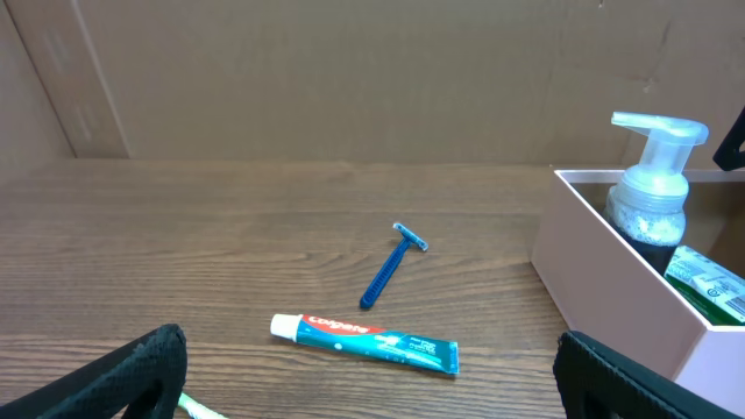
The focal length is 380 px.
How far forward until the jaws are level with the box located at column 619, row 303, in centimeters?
12.3 centimeters

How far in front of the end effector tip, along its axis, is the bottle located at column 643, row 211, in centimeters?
16.5 centimeters

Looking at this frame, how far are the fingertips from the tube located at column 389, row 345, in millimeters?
196 millimeters

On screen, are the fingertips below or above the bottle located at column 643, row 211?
Below

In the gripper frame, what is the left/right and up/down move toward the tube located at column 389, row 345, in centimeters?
1.2 centimeters to the right and 14.0 centimeters down

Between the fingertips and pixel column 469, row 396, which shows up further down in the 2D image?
Pixel column 469, row 396

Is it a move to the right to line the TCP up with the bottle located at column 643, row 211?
Yes

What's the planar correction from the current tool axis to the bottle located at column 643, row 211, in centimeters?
18.9 centimeters to the right and 4.4 centimeters down

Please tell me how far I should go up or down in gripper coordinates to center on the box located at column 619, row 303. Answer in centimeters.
9.0 centimeters down

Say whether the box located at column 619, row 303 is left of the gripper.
No

